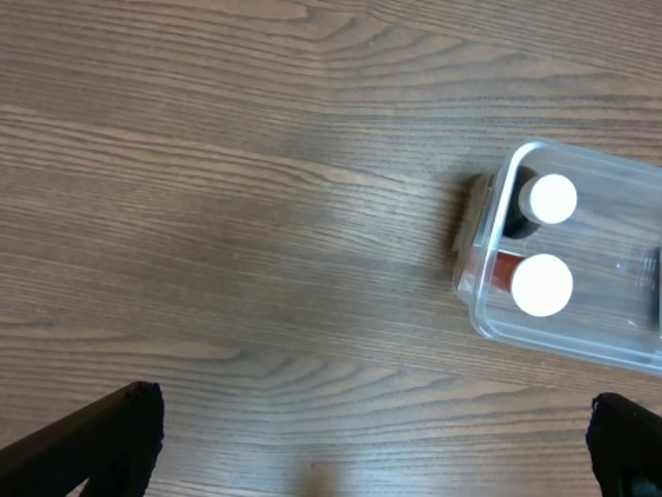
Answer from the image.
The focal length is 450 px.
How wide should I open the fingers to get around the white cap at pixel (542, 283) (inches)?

1.3 inches

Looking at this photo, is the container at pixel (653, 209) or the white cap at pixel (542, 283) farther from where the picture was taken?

the container

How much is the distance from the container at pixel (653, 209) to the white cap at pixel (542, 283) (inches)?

8.8 inches

